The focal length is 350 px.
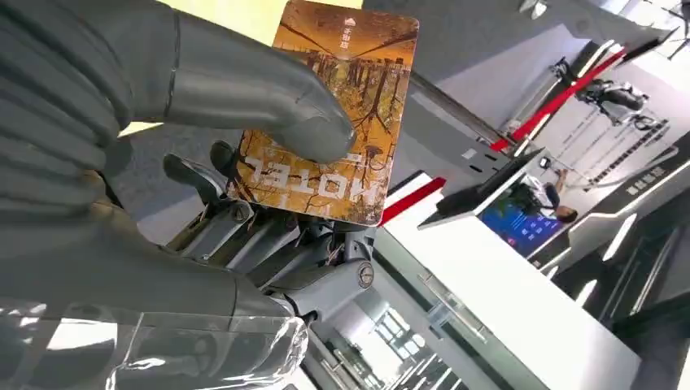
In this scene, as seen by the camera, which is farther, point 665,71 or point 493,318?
point 665,71

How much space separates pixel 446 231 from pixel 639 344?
204.8cm

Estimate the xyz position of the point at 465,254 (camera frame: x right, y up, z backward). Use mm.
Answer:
(1165, -550, -3401)

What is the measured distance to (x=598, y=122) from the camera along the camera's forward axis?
5507 millimetres

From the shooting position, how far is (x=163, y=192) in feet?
5.211

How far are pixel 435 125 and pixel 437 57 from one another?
4.733 feet

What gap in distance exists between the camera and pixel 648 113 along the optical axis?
16.578 ft

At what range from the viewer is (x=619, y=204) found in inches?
228.31

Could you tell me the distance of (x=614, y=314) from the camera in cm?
414.2

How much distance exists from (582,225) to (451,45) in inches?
199.30

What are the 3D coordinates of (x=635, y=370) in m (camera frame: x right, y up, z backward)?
(2.534, -1.504, -3.049)

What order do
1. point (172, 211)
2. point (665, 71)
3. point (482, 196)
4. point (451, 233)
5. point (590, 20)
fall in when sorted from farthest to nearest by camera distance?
point (665, 71), point (451, 233), point (590, 20), point (172, 211), point (482, 196)

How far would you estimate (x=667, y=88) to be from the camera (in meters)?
4.771

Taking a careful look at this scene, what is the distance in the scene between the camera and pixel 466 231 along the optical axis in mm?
3578

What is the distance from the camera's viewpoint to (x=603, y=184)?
577.4cm

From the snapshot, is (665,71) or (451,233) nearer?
(451,233)

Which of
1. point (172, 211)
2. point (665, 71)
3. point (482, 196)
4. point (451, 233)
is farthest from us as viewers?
point (665, 71)

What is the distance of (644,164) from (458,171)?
5839 mm

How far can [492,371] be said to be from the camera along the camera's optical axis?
10.992ft

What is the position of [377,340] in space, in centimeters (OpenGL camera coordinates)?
(36.9, -163.8, -404.9)

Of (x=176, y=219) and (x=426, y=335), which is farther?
(x=426, y=335)

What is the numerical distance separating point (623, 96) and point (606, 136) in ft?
2.419

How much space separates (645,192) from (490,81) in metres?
3.776
